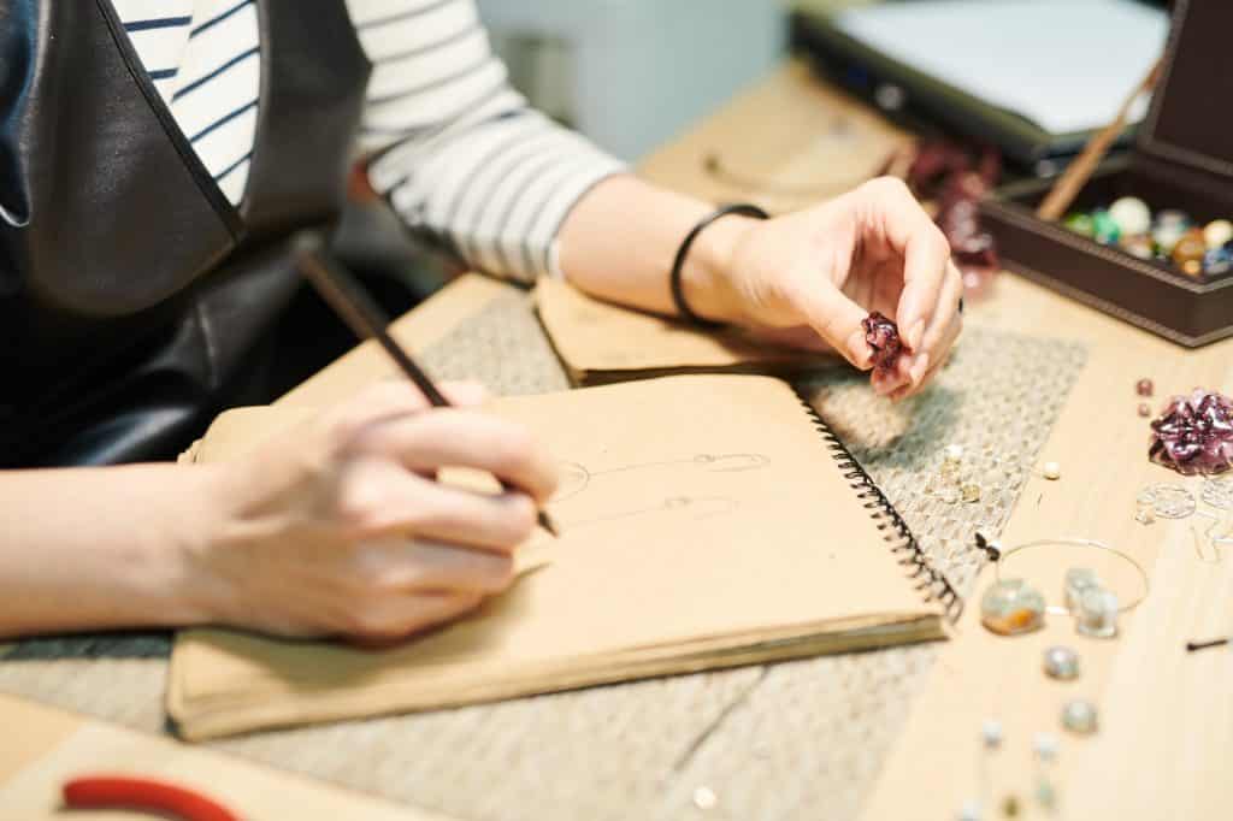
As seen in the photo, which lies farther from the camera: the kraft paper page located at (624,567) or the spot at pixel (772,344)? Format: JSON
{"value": "spot at pixel (772,344)"}
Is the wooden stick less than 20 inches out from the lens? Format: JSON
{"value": false}
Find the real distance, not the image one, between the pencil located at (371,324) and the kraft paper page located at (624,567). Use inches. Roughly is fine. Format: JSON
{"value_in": 5}
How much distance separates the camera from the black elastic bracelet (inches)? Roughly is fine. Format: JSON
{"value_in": 29}
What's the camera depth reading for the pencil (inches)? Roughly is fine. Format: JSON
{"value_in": 21}
